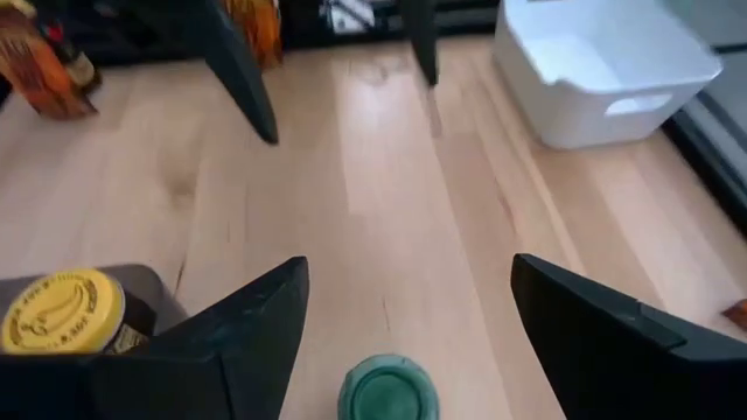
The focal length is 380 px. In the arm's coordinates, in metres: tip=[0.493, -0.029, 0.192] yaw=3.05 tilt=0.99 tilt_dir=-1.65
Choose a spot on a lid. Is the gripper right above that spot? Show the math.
Lid: pixel (388, 392)
Going straight down, the gripper lands at: (399, 352)
Gap right in the picture ≈ -0.006 m
Gap up in the picture ≈ -0.017 m
Picture right, in the arm's axes = (cos(yaw), sin(yaw)) = (cos(3.05), sin(3.05)) = (-0.996, 0.091)
Picture up, in the arm's axes = (-sin(yaw), cos(yaw)) = (-0.091, -0.996)
Move = gap right * picture right + gap up * picture up = -0.006 * (-0.996, 0.091) + (-0.017) * (-0.091, -0.996) = (0.008, 0.016) m
Goal = tip + move = (0.493, -0.029) + (0.008, 0.016) = (0.501, -0.013) m
Length of the move = sqrt(0.008^2 + 0.016^2) = 0.018 m
Lined up (within 0.02 m)? 0.018 < 0.02, so yes
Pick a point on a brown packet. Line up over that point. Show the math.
Brown packet: pixel (32, 69)
Going straight down, the gripper lands at: (399, 352)
Gap right in the picture ≈ -0.338 m
Gap up in the picture ≈ 0.269 m
Picture right, in the arm's axes = (cos(yaw), sin(yaw)) = (cos(3.05), sin(3.05)) = (-0.996, 0.091)
Picture up, in the arm's axes = (-sin(yaw), cos(yaw)) = (-0.091, -0.996)
Move = gap right * picture right + gap up * picture up = -0.338 * (-0.996, 0.091) + 0.269 * (-0.091, -0.996) = (0.312, -0.299) m
Goal = tip + move = (0.493, -0.029) + (0.312, -0.299) = (0.805, -0.328) m
Length of the move = sqrt(0.312^2 + (-0.299)^2) = 0.432 m
Lined up already (within 0.02 m)? 0.432 >= 0.02, so no
